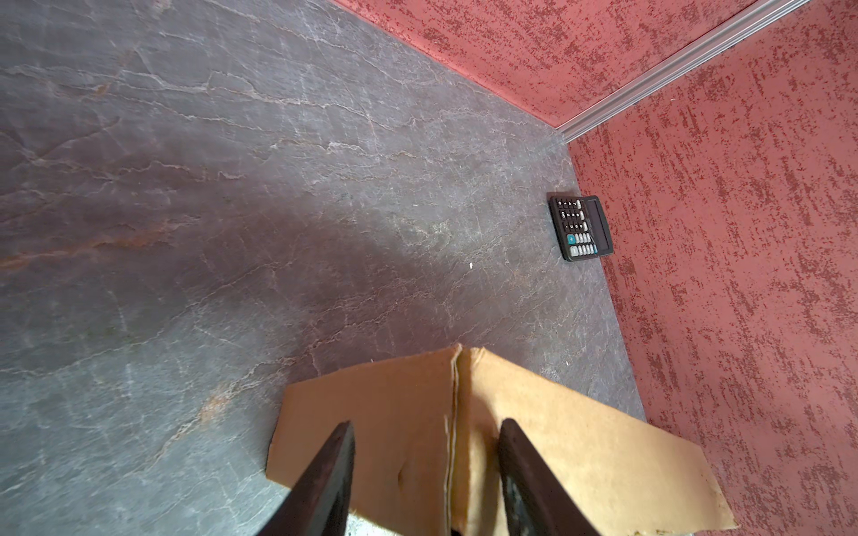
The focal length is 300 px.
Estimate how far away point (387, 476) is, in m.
0.10
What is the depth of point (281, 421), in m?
0.19
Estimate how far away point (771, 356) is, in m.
0.54
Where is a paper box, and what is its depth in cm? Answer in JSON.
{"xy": [427, 406], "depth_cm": 9.9}
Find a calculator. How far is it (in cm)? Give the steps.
Position in the image: (576, 213)
Opposite edges: (572, 196), (589, 258)
Size in pixels = sqrt((589 - 572)^2 + (258 - 196)^2) = 64 px
Actual size: about 11.7 cm
Depth = focal length * actual size / size in pixels = 300 * 11.7 / 64 = 54.8 cm
